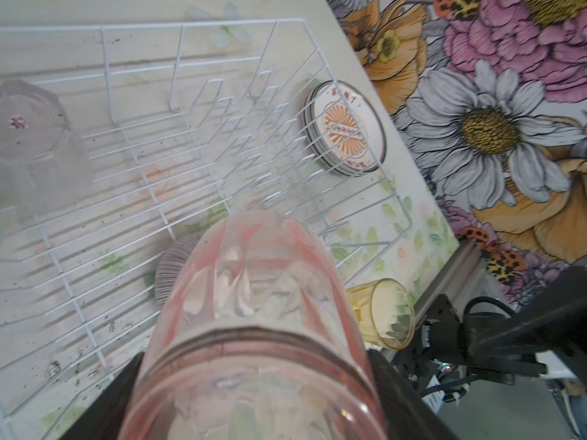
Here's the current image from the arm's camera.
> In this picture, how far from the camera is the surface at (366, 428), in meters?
The depth is 0.066 m.
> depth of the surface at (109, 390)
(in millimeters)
I'd estimate 71 mm.
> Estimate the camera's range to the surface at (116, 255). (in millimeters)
287 mm or so.
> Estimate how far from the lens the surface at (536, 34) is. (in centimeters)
Around 53.3 cm.
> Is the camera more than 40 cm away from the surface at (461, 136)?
Yes.
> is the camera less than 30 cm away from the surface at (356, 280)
No.
